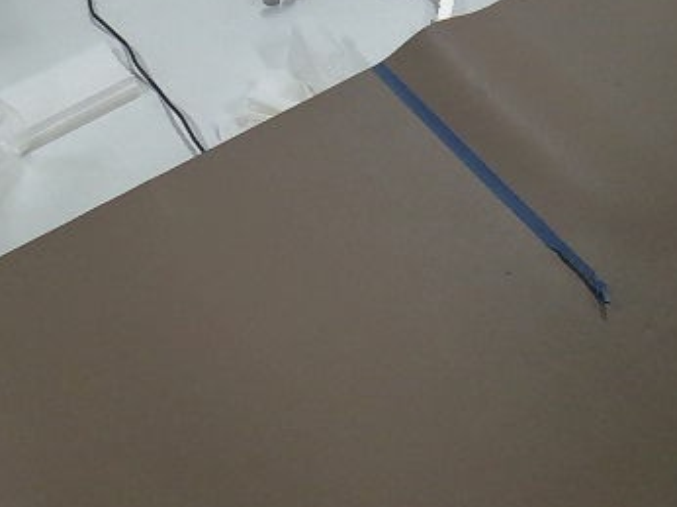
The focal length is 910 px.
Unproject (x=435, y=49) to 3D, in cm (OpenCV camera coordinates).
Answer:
(6.9, -14.8, 68.8)

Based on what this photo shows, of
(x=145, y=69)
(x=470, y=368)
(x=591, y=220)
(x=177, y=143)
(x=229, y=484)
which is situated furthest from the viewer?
(x=145, y=69)

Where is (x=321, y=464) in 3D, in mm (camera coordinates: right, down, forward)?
(-9, 118, 506)

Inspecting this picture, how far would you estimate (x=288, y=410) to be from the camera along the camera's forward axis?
0.525m

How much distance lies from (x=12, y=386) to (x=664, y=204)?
1.384 ft

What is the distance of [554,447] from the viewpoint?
1.668 ft

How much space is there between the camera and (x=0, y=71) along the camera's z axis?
33.69 inches

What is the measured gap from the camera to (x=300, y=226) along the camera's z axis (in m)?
0.601

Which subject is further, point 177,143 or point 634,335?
point 177,143

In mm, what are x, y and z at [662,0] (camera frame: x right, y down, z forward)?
(233, -183, 705)

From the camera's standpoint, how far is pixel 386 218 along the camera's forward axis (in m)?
0.602

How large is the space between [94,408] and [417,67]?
33.8cm

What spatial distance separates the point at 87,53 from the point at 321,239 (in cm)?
39.7

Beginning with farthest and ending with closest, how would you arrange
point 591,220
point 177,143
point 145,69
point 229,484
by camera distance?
1. point 145,69
2. point 177,143
3. point 591,220
4. point 229,484

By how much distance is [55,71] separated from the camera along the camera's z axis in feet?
2.790

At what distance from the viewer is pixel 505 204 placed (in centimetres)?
60.5

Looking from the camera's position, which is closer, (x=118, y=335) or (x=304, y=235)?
(x=118, y=335)

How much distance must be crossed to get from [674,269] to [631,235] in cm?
3.3

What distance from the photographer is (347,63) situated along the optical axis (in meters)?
0.836

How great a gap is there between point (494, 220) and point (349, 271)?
0.099 meters

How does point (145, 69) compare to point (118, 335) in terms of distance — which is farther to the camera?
point (145, 69)

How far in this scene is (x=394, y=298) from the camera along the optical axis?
567 millimetres

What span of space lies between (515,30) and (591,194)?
0.158m
